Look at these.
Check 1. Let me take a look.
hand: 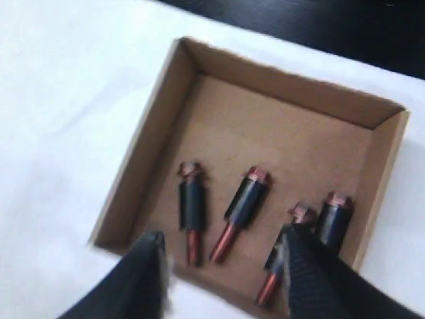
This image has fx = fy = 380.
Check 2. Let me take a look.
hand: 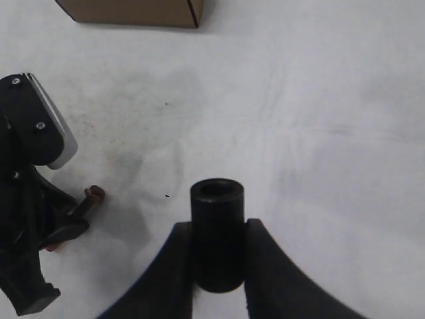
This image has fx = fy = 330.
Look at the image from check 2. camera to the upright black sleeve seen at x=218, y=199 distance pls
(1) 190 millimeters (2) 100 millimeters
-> 2
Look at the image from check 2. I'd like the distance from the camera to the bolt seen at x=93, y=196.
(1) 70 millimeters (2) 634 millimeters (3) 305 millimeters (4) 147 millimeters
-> 3
